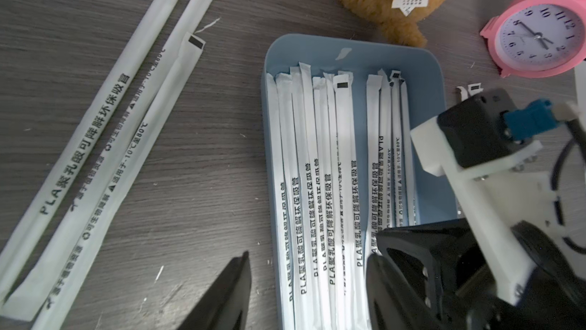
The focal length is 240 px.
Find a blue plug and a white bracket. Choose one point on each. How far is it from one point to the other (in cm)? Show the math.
Blue plug: at (527, 117), depth ≈ 11.3 cm
White bracket: at (475, 196), depth ≈ 12.3 cm
Difference across the image ≈ 4.1 cm
Depth difference = 12.3 − 11.3 = 1.0 cm
Straight-line distance = √(difference across the image² + depth difference²) = √(4.1² + 1.0²) = 4.2 cm
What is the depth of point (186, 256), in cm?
17.4
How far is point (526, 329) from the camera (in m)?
0.105
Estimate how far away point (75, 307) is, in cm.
14.7
